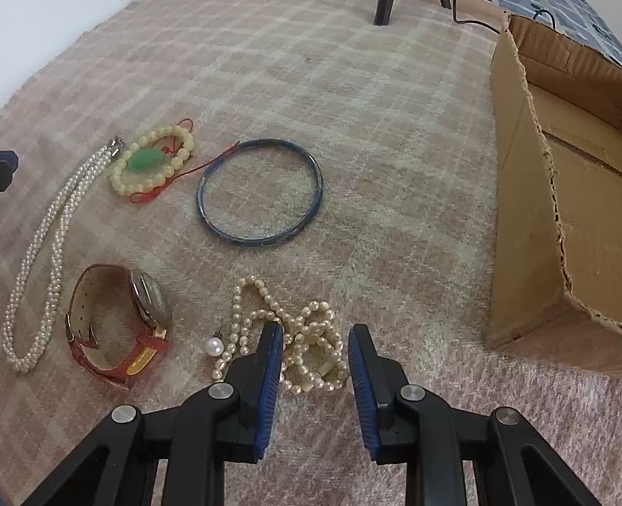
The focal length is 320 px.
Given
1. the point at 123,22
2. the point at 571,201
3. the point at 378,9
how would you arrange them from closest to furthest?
the point at 571,201
the point at 378,9
the point at 123,22

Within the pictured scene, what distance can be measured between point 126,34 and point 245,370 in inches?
18.46

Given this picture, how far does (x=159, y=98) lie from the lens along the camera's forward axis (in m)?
0.224

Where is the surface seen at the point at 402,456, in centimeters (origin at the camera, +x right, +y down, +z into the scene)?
(2.3, 5.1, 6.6)

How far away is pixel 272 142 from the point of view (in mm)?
184

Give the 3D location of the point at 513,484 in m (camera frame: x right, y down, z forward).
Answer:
(0.042, 0.048, 0.043)

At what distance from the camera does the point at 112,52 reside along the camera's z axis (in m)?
0.291

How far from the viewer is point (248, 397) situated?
0.077 metres

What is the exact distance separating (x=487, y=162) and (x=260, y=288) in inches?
6.05

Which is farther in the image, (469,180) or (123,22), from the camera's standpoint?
(123,22)

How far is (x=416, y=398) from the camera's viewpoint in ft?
0.245

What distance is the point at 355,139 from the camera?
0.185m

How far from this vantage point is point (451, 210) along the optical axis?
15.9cm

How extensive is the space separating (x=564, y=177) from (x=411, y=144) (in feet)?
0.365

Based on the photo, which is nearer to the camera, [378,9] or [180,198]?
[180,198]

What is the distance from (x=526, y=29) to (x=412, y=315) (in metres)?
0.258

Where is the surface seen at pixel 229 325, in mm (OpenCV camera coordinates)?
(-37, 33, 141)

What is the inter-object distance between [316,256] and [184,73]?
8.51 inches

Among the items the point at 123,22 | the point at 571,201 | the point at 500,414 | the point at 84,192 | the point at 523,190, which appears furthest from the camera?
the point at 123,22

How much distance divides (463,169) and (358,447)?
0.157 m

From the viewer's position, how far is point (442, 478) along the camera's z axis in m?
0.049

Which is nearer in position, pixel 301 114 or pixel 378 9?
pixel 301 114

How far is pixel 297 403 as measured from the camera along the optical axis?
0.124 metres
